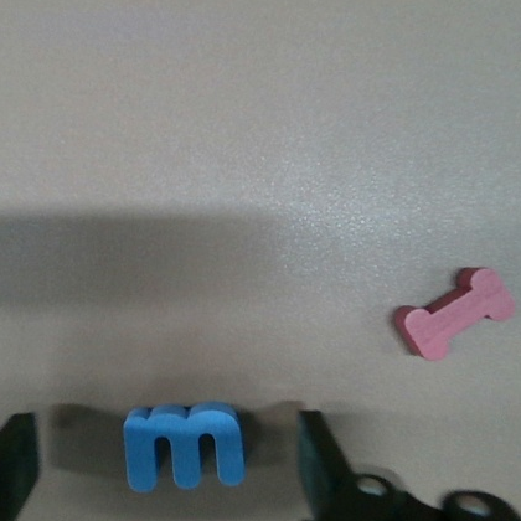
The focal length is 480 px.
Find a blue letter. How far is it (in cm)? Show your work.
Position in the image: (185, 443)
Edges: (124, 451), (243, 442)
Apparent size = sqrt((243 - 124)**2 + (451 - 442)**2) = 119 px
Actual size ~ 3.6 cm
Distance = focal length * actual size / apparent size = 480 * 3.6 / 119 = 14.5 cm
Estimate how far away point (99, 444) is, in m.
0.155
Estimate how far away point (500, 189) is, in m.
0.152
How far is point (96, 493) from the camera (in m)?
0.155
